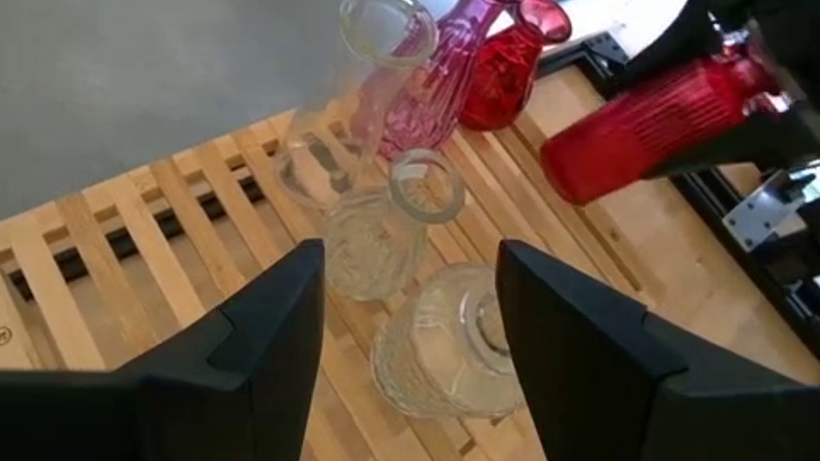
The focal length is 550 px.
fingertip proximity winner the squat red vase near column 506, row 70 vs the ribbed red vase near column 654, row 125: The ribbed red vase
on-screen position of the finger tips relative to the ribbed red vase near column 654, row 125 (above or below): Below
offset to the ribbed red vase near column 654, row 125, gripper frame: 156 mm to the right, 29 mm down and 203 mm forward
